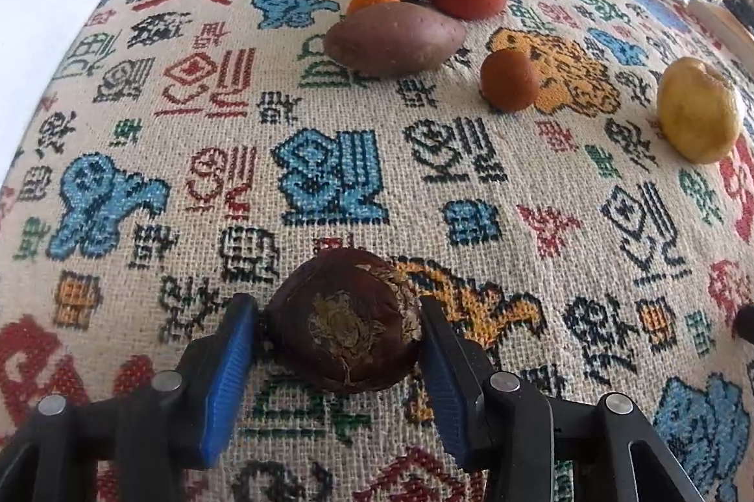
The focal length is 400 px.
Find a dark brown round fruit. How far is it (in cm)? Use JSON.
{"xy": [345, 333], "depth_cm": 9.7}
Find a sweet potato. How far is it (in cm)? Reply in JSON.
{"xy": [394, 46], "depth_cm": 17.6}
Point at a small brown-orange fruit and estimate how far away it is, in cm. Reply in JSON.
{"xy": [509, 80], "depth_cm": 17.0}
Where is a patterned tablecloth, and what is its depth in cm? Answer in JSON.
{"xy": [337, 176], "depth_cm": 16.2}
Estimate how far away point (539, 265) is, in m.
0.135
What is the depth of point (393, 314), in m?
0.099
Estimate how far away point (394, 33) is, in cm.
17.4
